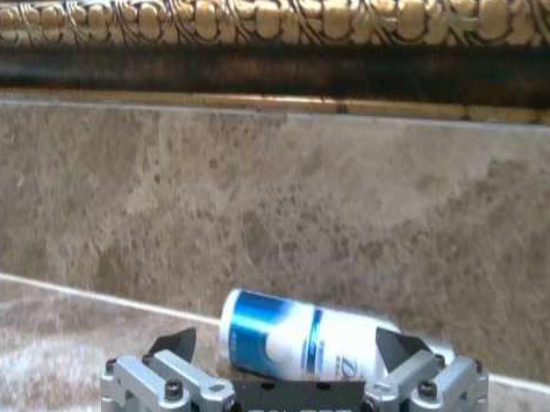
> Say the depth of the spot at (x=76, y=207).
305 millimetres
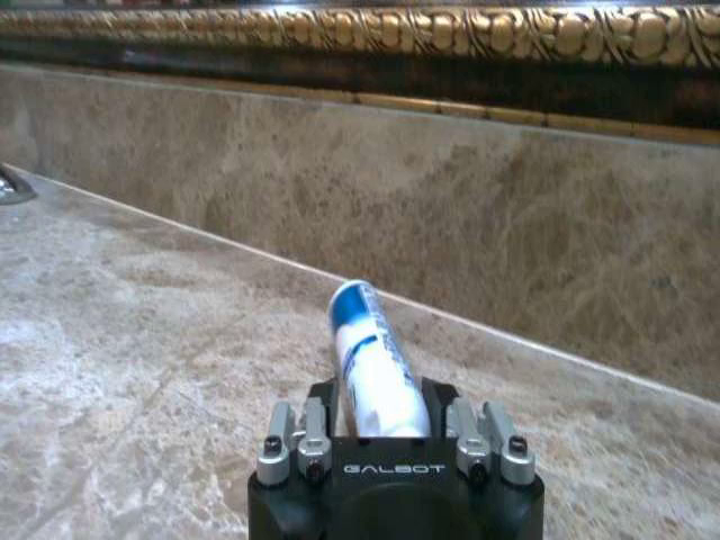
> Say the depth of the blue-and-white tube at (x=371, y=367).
210 millimetres
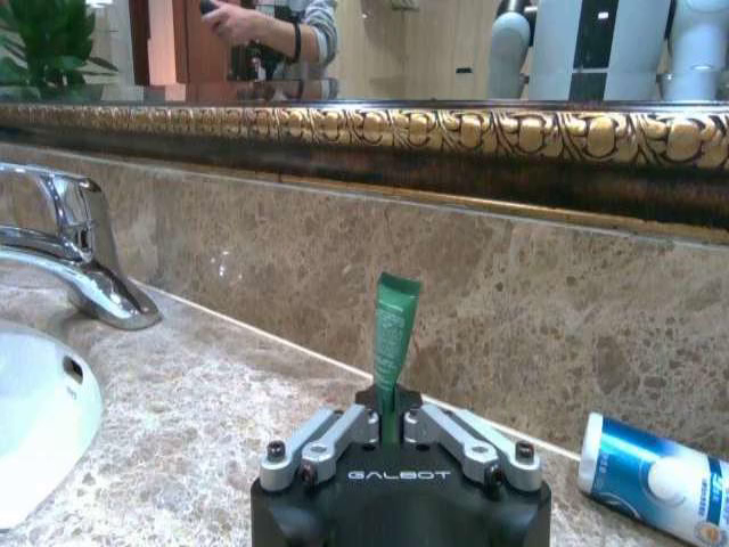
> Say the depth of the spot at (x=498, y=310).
277 millimetres
